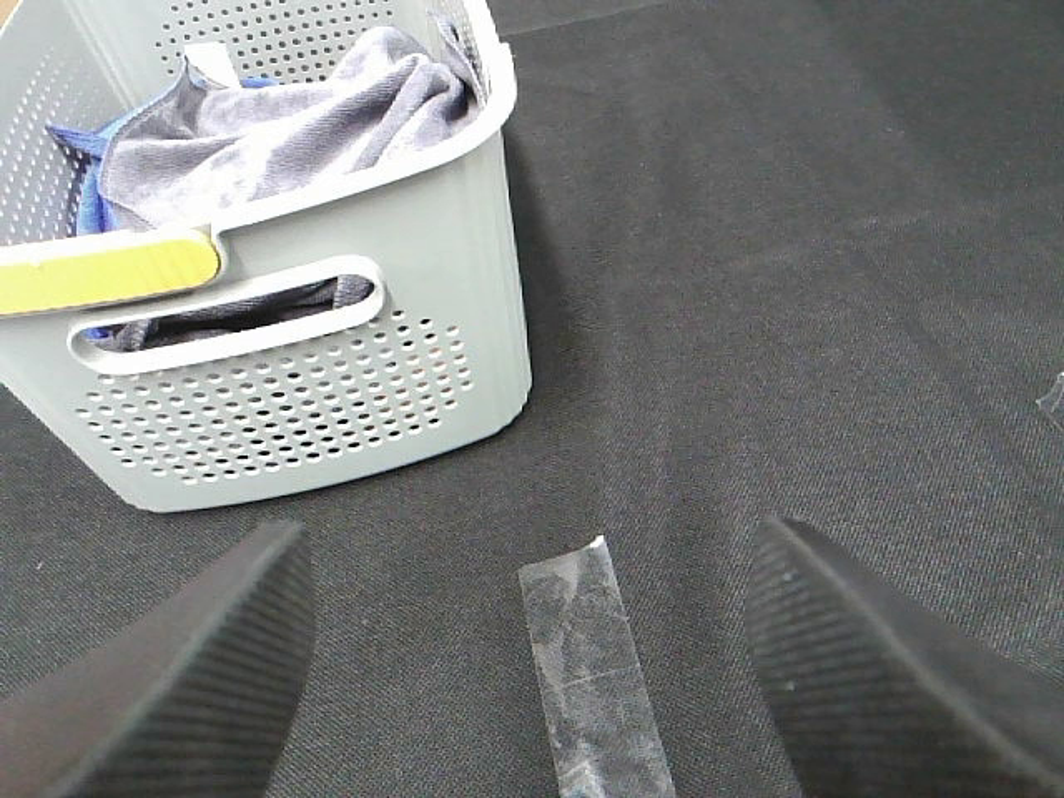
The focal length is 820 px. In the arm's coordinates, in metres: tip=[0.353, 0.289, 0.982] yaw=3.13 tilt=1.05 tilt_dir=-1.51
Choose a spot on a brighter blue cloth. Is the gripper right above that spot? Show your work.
Brighter blue cloth: at (92, 211)
Going straight down, the gripper lands: below the picture
Gap right in the picture ≈ -0.263 m
Gap up in the picture ≈ 0.305 m
Picture right, in the arm's axes = (cos(yaw), sin(yaw)) = (cos(3.13), sin(3.13)) = (-1.000, 0.012)
Picture up, in the arm's axes = (-sin(yaw), cos(yaw)) = (-0.012, -1.000)
Move = gap right · picture right + gap up · picture up = -0.263 · (-1.000, 0.012) + 0.305 · (-0.012, -1.000) = (0.259, -0.308) m
New position = tip + move = (0.353, 0.289) + (0.259, -0.308) = (0.612, -0.019) m
Distance to move = √(0.259² + (-0.308)²) = 0.402 m
Lined up (within 0.02 m)? 0.402 ≥ 0.02, so no
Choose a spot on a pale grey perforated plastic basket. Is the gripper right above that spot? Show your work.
Pale grey perforated plastic basket: at (301, 401)
Going straight down, the gripper lands: below the picture
Gap right in the picture ≈ -0.117 m
Gap up in the picture ≈ 0.163 m
Picture right, in the arm's axes = (cos(yaw), sin(yaw)) = (cos(3.13), sin(3.13)) = (-1.000, 0.012)
Picture up, in the arm's axes = (-sin(yaw), cos(yaw)) = (-0.012, -1.000)
Move = gap right · picture right + gap up · picture up = -0.117 · (-1.000, 0.012) + 0.163 · (-0.012, -1.000) = (0.115, -0.164) m
New position = tip + move = (0.353, 0.289) + (0.115, -0.164) = (0.468, 0.125) m
Distance to move = √(0.115² + (-0.164)²) = 0.200 m
Lined up (within 0.02 m)? 0.200 ≥ 0.02, so no
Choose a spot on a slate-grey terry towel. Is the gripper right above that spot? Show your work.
Slate-grey terry towel: at (283, 132)
Going straight down, the gripper lands: below the picture
Gap right in the picture ≈ -0.147 m
Gap up in the picture ≈ 0.321 m
Picture right, in the arm's axes = (cos(yaw), sin(yaw)) = (cos(3.13), sin(3.13)) = (-1.000, 0.012)
Picture up, in the arm's axes = (-sin(yaw), cos(yaw)) = (-0.012, -1.000)
Move = gap right · picture right + gap up · picture up = -0.147 · (-1.000, 0.012) + 0.321 · (-0.012, -1.000) = (0.143, -0.323) m
New position = tip + move = (0.353, 0.289) + (0.143, -0.323) = (0.496, -0.034) m
Distance to move = √(0.143² + (-0.323)²) = 0.353 m
Lined up (within 0.02 m)? 0.353 ≥ 0.02, so no
